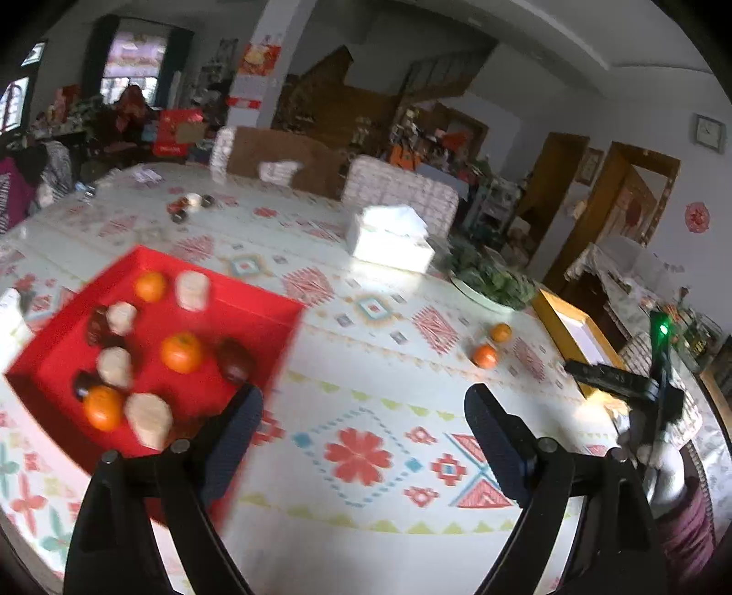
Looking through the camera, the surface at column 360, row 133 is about 3.0 meters away.
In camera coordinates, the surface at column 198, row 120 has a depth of 1.8 meters.
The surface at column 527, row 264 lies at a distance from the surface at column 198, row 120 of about 3.8 meters.
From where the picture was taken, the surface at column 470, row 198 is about 3.6 meters away.
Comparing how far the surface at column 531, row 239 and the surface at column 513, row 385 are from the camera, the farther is the surface at column 531, row 239.
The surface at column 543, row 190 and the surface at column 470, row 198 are 1.1 meters apart.
